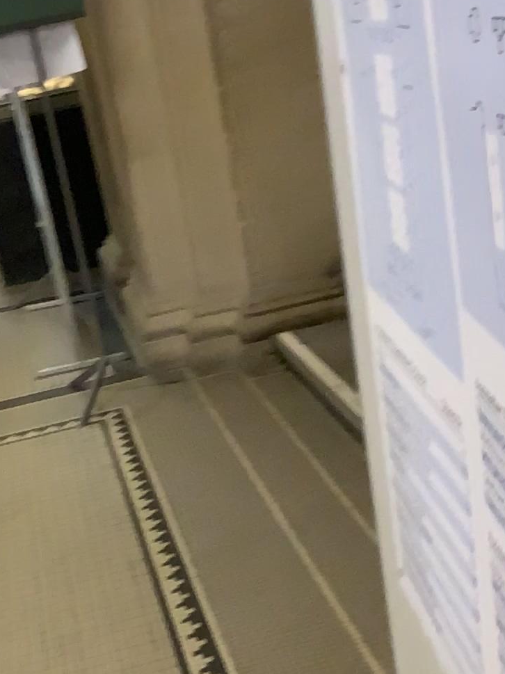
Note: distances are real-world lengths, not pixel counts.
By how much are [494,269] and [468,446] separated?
22 cm

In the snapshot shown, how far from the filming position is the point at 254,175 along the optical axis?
433cm

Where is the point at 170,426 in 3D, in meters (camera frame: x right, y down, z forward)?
(-0.30, 0.32, 4.04)

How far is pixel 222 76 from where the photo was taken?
426 centimetres

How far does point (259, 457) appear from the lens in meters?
3.66

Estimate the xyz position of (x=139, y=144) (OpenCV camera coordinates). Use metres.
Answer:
(-0.45, -0.76, 4.51)

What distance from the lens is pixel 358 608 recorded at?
270 cm

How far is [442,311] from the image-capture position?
39.5 inches

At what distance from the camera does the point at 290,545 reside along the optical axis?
303 cm

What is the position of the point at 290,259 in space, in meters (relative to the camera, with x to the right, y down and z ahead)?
(0.15, -0.30, 4.43)

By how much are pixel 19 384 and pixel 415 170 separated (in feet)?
12.9

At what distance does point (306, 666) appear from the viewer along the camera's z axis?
2471mm

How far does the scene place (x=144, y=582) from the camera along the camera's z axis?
9.68 feet

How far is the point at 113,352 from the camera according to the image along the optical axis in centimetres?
493
